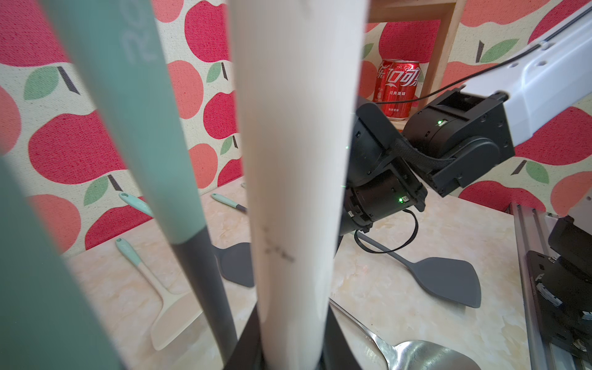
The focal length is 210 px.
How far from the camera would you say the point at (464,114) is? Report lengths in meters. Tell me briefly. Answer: I'd say 0.176 m.
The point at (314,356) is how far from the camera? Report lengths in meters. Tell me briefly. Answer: 0.062 m or so.
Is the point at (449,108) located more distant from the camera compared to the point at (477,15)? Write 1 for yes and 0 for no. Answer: 0
